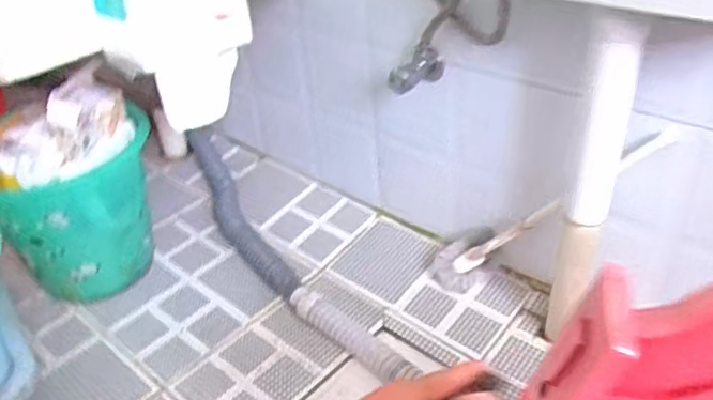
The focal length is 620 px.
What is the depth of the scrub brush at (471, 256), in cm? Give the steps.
Edge pixels: (437, 282), (561, 197)
Real size parallel to the image plane ≈ 21.2 cm
Size in the image = √((561 - 437)² + (282 - 197)²) = 150 px
Depth = focal length · real size / size in the image = 620 · 21.2 / 150 = 87.6 cm
